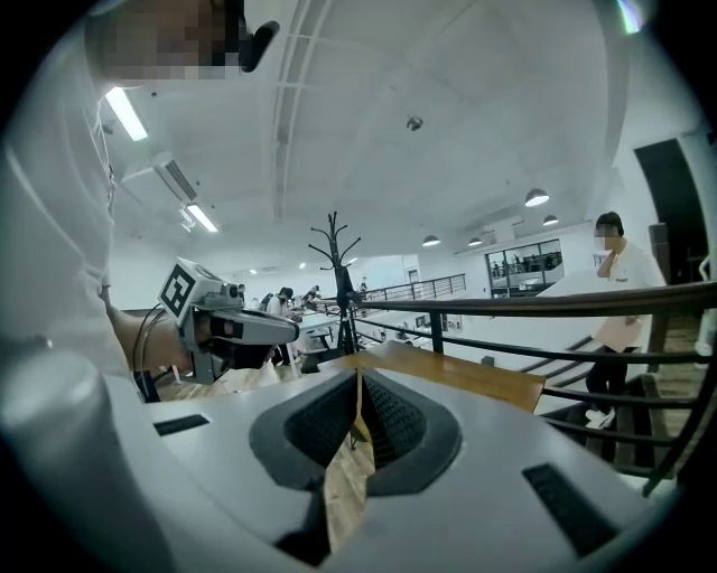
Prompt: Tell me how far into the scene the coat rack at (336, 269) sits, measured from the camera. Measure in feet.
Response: 3.9 feet

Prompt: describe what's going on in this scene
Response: it's a fisheye view of a bright indoor space with white walls, a high white ceiling and dark railings. someone in white is close by on the left with a device on their hand, and another person stands on the right. more people are gathered around tables in the background.

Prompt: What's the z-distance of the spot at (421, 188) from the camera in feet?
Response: 13.1 feet

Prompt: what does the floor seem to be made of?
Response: wood, or wood-look planks

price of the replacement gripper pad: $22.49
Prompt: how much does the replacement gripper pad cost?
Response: the replacement gripper pad costs $22.49.

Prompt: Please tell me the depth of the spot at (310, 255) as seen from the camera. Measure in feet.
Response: 15.8 feet

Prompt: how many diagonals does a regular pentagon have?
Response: five diagonals

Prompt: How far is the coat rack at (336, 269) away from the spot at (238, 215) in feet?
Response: 13.4 feet

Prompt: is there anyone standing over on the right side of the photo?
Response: yes, there's a person in a white top standing on the right.

